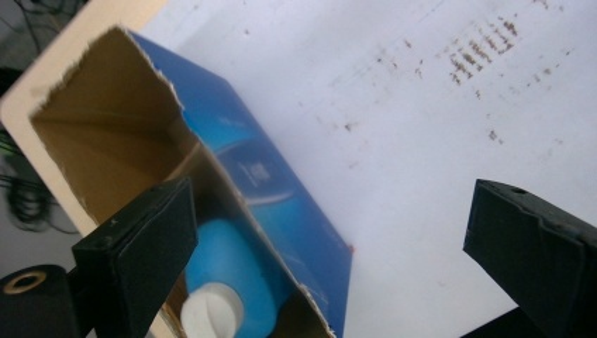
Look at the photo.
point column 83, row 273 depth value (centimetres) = 6.0
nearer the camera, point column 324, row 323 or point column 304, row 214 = point column 324, row 323
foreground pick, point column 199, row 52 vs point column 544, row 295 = point column 544, row 295
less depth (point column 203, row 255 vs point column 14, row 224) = point column 203, row 255
